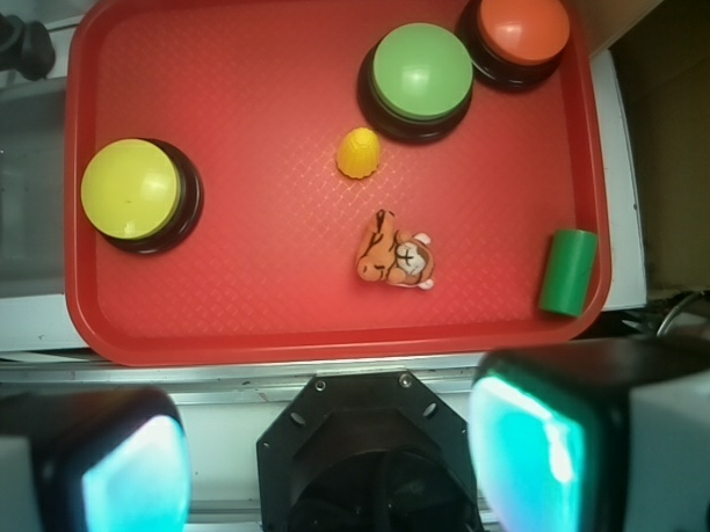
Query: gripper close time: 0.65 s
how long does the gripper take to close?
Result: The gripper takes 0.65 s to close.
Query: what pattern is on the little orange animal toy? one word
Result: Stripes
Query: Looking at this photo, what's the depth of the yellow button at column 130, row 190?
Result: 9.5 in.
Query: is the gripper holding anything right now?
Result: No, the gripper isn't holding anything.
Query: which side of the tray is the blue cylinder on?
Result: Right side, but it's green
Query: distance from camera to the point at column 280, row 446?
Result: 10.0 in.
